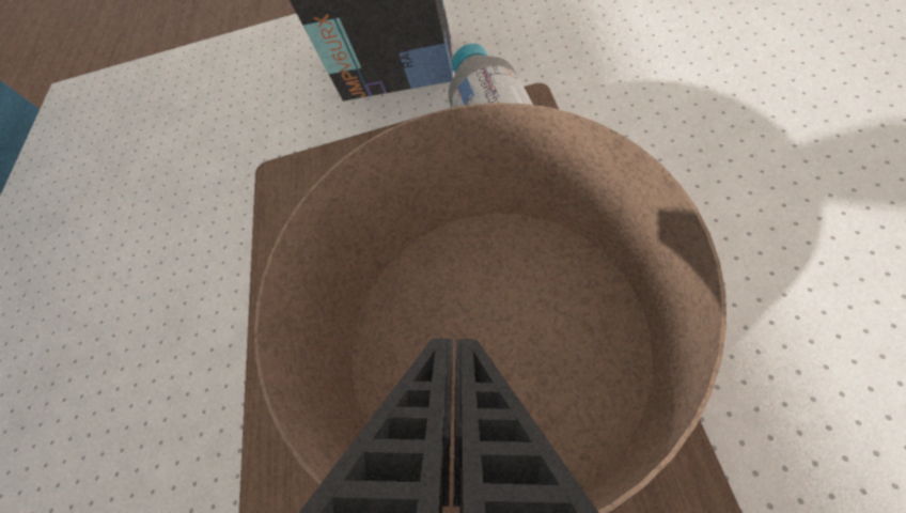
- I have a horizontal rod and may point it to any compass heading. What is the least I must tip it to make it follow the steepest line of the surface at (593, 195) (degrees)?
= 89
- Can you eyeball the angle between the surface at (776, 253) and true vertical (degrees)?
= 90
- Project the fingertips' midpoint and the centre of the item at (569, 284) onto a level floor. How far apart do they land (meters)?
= 0.050
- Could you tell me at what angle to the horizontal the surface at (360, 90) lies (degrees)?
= 90
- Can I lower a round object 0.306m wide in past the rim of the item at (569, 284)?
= no
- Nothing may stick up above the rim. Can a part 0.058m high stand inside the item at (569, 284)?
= yes
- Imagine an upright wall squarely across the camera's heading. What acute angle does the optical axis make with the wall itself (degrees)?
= 29
